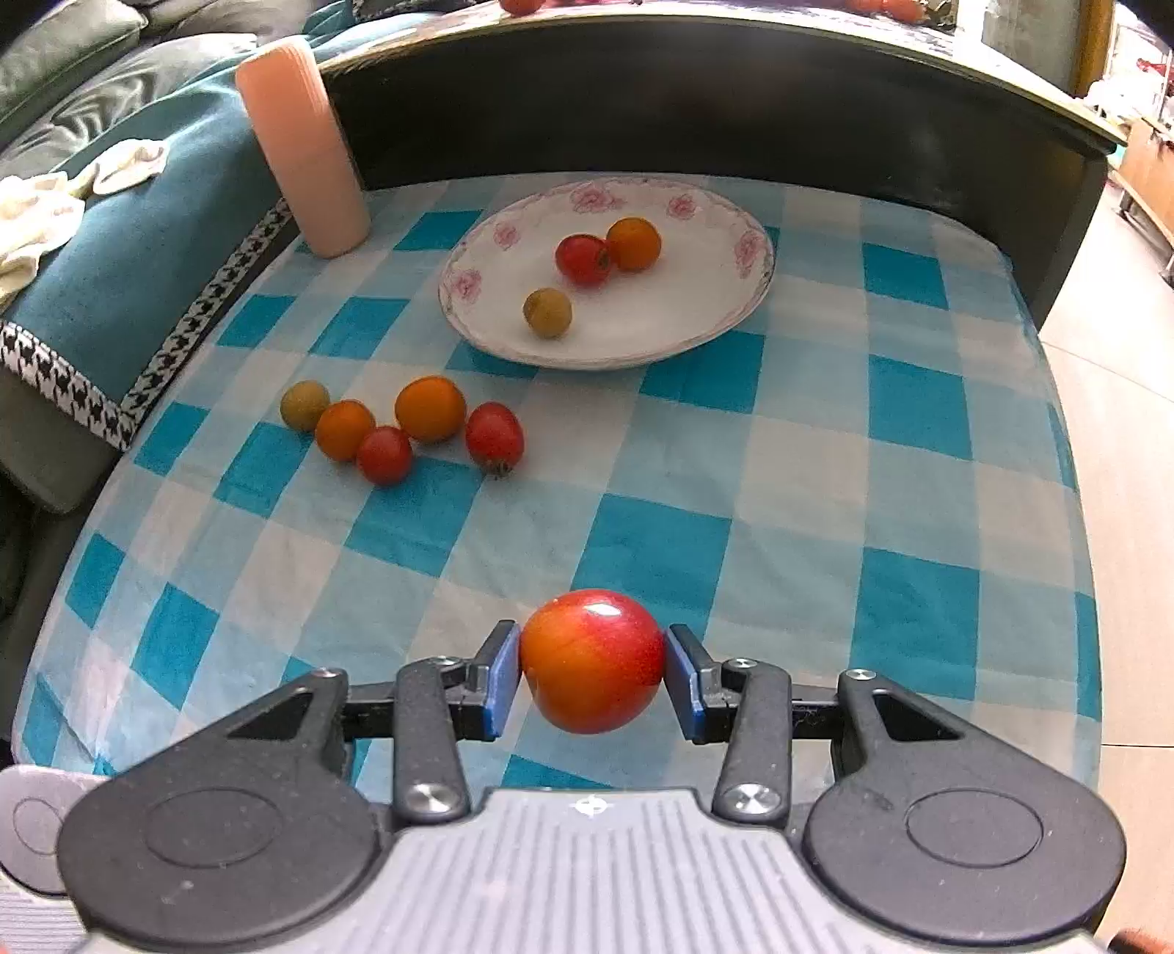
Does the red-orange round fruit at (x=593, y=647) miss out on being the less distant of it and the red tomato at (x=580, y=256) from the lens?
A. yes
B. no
B. no
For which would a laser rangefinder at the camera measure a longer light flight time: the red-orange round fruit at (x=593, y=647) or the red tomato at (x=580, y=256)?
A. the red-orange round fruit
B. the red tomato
B. the red tomato
